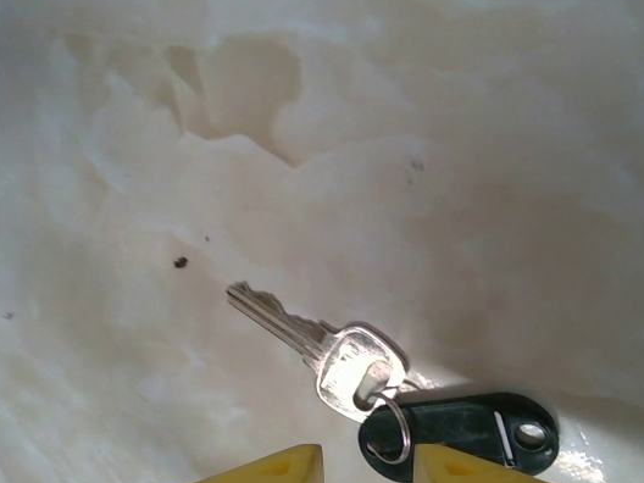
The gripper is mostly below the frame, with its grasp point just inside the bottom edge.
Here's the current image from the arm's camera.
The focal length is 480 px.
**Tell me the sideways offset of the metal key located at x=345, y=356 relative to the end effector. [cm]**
left 0.6 cm

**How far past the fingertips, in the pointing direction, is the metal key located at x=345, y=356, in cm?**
3.5 cm

